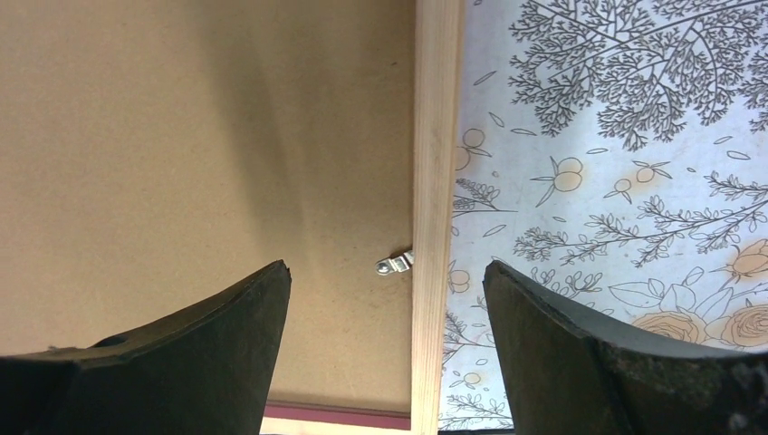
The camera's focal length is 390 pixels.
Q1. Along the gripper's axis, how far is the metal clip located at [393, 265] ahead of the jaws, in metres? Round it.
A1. 0.02 metres

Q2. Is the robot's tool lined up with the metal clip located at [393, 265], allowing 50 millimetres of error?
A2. yes

